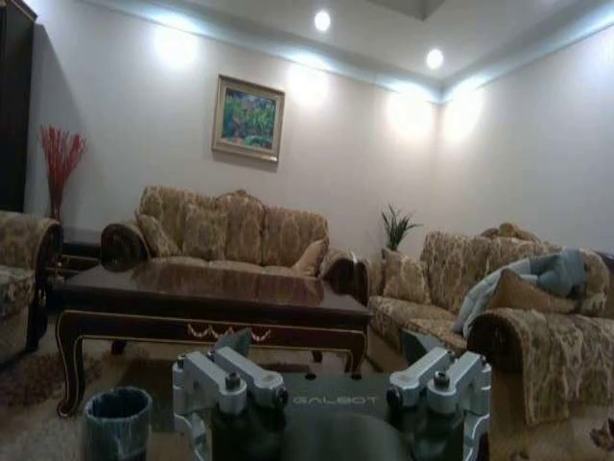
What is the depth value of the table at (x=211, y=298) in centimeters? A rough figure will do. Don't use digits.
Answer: One hundred sixty-seven centimetres.
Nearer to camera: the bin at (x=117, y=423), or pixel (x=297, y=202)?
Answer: The bin at (x=117, y=423).
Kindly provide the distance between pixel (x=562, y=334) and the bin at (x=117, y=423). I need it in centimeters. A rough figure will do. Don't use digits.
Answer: One hundred ninety-one centimetres.
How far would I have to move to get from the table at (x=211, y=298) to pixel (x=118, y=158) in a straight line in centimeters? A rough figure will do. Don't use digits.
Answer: Two hundred forty-two centimetres.
